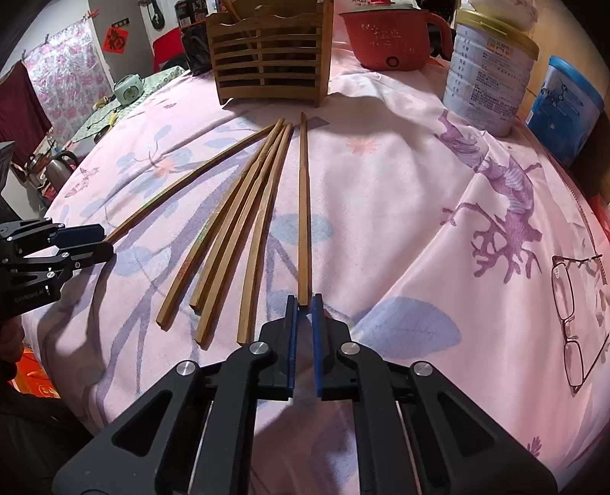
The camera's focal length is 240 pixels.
**Please compute the straight-line distance between the pink floral cloth at (400, 213) and the lone chopstick at (304, 205). In centimetres, please. Reply in plain English.**
7.0 cm or so.

**What's the spatial distance between the slatted wooden holder at (268, 57) and point (157, 319) in centimetres? Reply in plain English.**
Close to 28.2 cm.

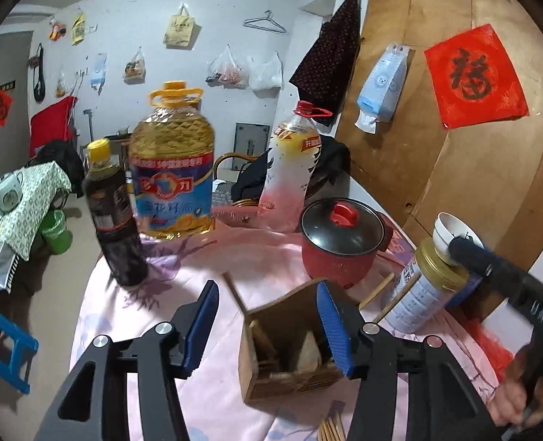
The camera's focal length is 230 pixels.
**Please compute the straight-line distance between the wooden utensil holder at (286, 349) and the dark sauce bottle at (114, 217). In centimetres, please. Reply in plain English.**
30.4 cm or so.

**What's the spatial distance between the pink-white bottle at (290, 170) and the large oil bottle at (173, 170) in centimetres? Reply in plain English.**
Close to 21.8 cm.

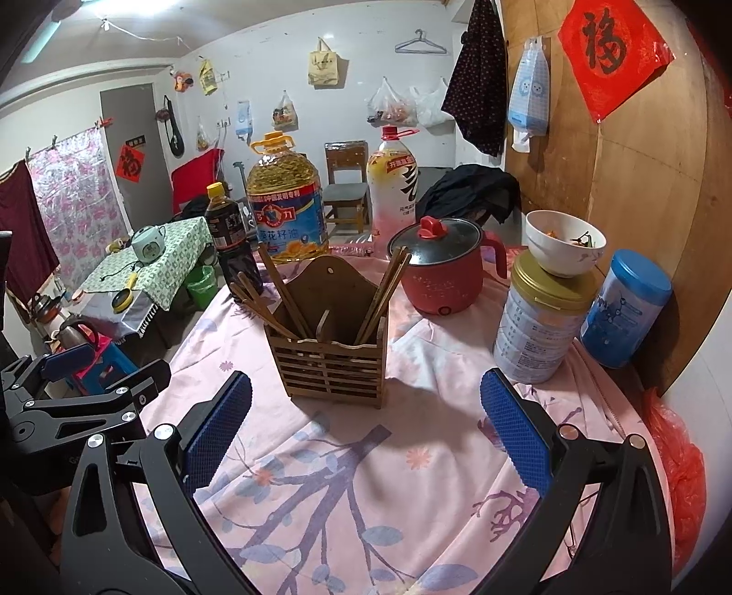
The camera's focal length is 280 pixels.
**Please compute the straight-line distance between the red electric pot at (444, 270) and the slatted wooden utensil holder at (332, 362). In centimetres, please. Reply in plain English.**
22.0 cm or so.

**What's the spatial distance between point (256, 363) and the tin at (540, 321) in centimetres? Reply in plain English.**
Close to 44.4 cm.

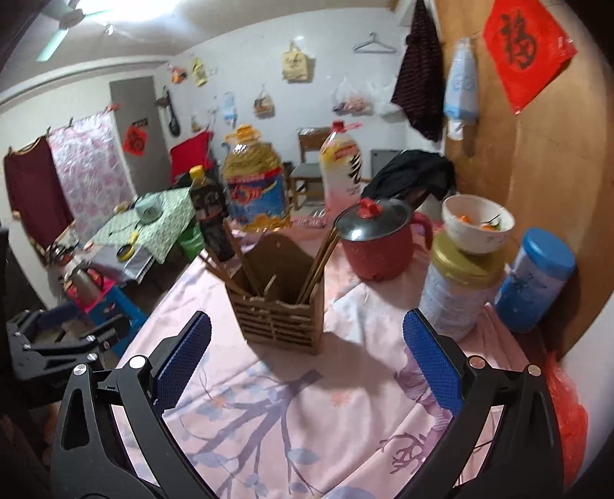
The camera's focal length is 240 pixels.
**Please compute the straight-line distance between the wooden holder at (279, 303) and point (476, 345). In centimetres, please. Reply in plain English.**
35.7 cm or so.

**What's the spatial distance between point (354, 322) and point (297, 286) in centimetres? Reply in plain English.**
Close to 13.6 cm.

